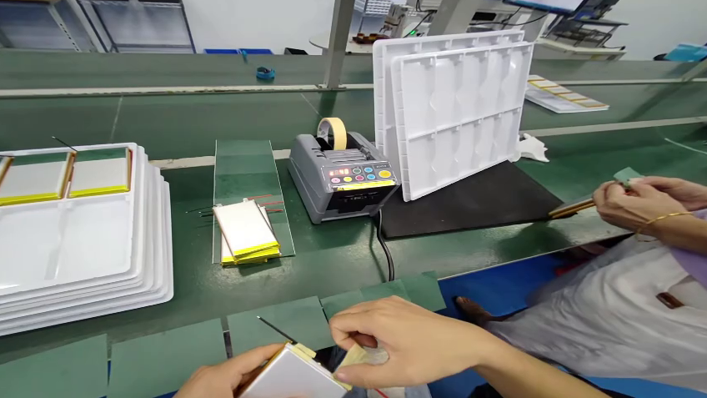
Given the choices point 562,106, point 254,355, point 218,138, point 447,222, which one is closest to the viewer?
point 254,355

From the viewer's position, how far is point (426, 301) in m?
0.398

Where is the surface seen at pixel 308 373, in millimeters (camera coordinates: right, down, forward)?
(-33, 177, 178)

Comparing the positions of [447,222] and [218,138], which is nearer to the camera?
[447,222]

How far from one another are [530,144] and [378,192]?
668 mm

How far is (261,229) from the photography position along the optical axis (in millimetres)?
355

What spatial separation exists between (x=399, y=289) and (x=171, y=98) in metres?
0.856

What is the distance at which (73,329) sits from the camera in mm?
238

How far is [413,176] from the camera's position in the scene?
19.78 inches

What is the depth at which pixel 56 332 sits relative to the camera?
0.234 metres

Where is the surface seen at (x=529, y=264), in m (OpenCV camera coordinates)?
(0.922, 0.476, 1.526)

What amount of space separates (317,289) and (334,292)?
0.025 meters

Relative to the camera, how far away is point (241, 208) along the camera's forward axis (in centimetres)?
37.7

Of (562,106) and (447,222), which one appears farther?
(562,106)

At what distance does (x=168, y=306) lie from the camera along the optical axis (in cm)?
28.2

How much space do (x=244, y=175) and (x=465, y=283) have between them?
125.7 cm

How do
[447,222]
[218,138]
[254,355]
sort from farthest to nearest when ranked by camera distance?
[218,138]
[447,222]
[254,355]

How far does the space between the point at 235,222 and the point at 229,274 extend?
0.328 ft

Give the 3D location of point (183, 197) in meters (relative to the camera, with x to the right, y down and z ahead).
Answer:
(-0.303, -0.006, 0.427)

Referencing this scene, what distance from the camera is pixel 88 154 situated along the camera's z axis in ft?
1.075

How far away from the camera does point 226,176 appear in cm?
49.0

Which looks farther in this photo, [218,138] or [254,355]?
[218,138]

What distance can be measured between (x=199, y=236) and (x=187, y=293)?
115 mm
